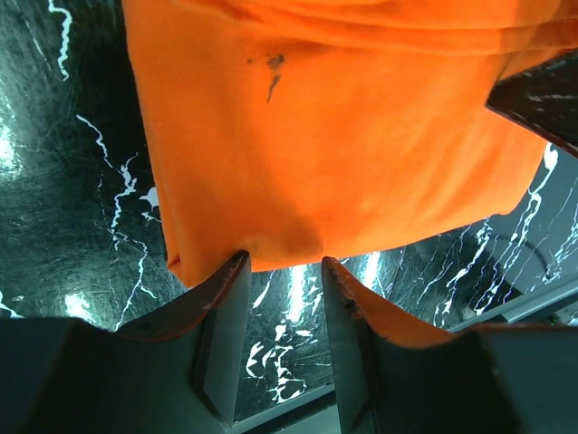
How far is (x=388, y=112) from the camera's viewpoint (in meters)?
0.140

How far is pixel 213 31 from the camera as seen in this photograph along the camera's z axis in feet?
0.340

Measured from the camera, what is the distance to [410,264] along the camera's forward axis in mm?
241

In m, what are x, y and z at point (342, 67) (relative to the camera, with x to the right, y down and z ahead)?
(0.019, -0.053, 0.125)

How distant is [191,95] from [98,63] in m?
0.028

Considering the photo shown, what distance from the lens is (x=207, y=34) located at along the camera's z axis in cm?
10.4

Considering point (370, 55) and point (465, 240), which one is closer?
point (370, 55)

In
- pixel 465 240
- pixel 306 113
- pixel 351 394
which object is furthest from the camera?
pixel 465 240

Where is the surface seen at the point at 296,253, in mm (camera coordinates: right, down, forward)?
(3, 16, 155)

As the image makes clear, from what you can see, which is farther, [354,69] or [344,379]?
[354,69]

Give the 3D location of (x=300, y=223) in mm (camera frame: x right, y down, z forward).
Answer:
(5, 3, 150)

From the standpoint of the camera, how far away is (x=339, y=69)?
0.124 m

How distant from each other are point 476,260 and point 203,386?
0.892 ft

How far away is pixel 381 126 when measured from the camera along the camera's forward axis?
0.143 metres

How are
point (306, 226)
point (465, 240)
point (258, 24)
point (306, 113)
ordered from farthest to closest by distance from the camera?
1. point (465, 240)
2. point (306, 226)
3. point (306, 113)
4. point (258, 24)

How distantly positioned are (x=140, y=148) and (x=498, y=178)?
18.1 centimetres

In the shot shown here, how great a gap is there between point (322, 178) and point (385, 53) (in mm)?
51

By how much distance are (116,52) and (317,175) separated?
80mm

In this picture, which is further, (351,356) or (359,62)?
(359,62)

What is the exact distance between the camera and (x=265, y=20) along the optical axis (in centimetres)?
10.7

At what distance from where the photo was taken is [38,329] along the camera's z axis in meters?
0.033

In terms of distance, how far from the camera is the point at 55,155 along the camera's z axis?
11.2 cm
